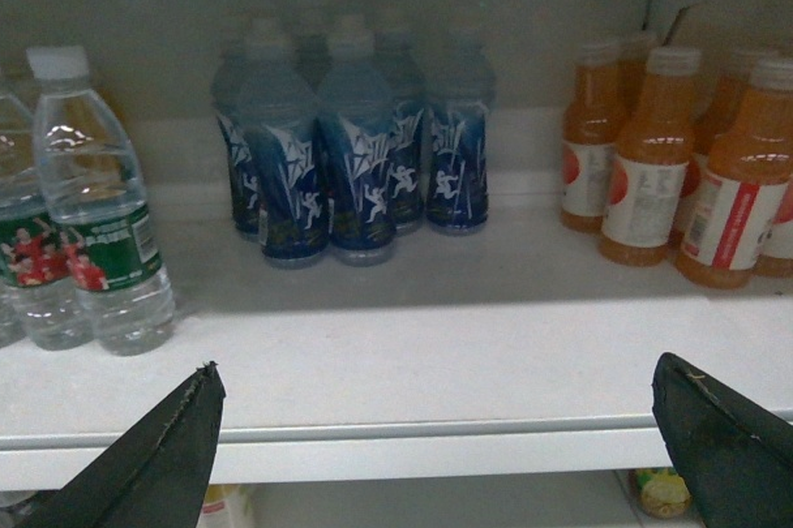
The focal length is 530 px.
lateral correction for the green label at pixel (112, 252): left
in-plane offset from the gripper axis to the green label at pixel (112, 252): 198 mm left and 103 mm down
